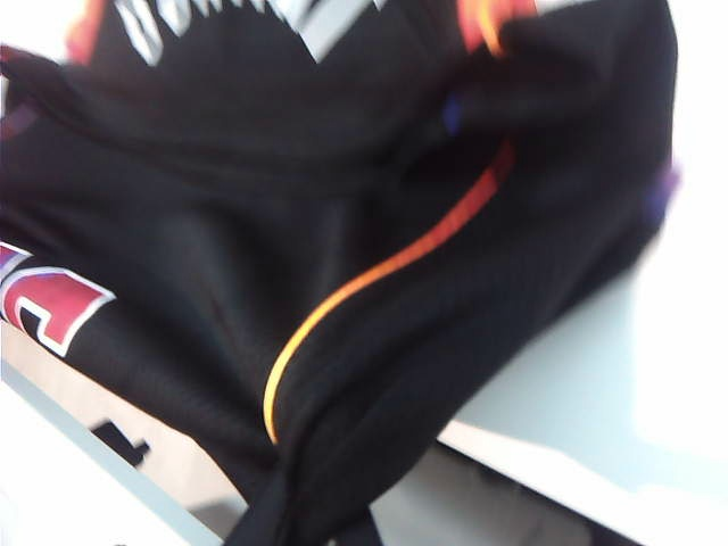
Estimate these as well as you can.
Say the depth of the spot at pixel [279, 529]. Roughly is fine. Roughly 3 inches.
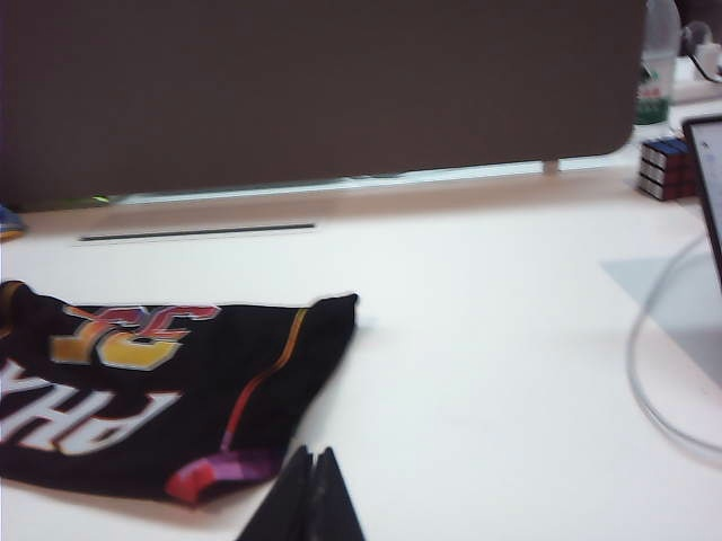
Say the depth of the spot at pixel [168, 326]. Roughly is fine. Roughly 20 inches.
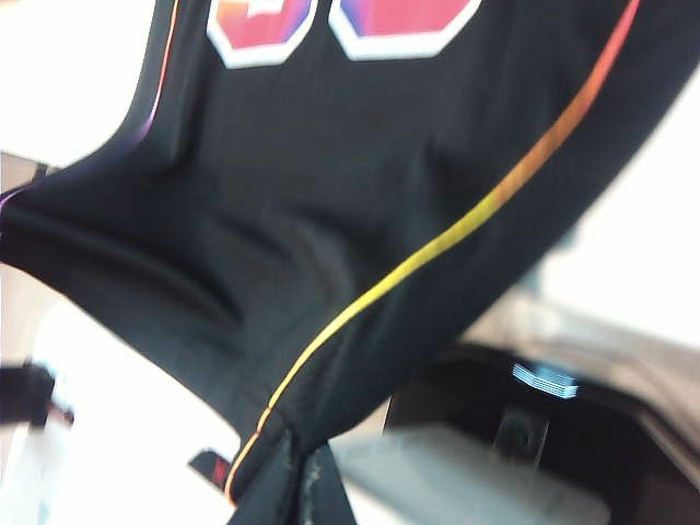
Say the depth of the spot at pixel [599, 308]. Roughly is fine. Roughly 8 inches.
